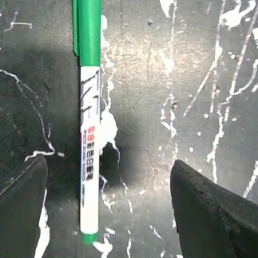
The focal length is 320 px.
What is the projected distance from the fingertips to the green-capped pen at (89, 140) along the approach direction in cm? -> approximately 2.0 centimetres
